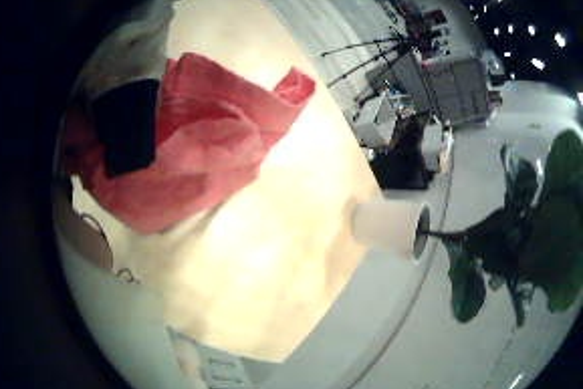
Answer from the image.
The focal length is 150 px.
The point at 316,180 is 0 cm above the table.
